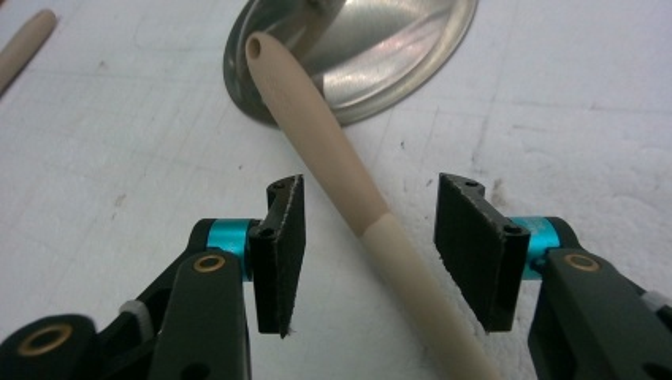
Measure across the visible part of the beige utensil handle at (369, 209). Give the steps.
Physical span ≈ 1.3 cm
Opposite edges: (349, 223), (382, 201)
Span in the image = sqrt((382 - 349)^2 + (223 - 201)^2) = 40 px
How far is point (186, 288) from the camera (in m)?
0.060
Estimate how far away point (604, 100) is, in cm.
12.3
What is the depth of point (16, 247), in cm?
22.0
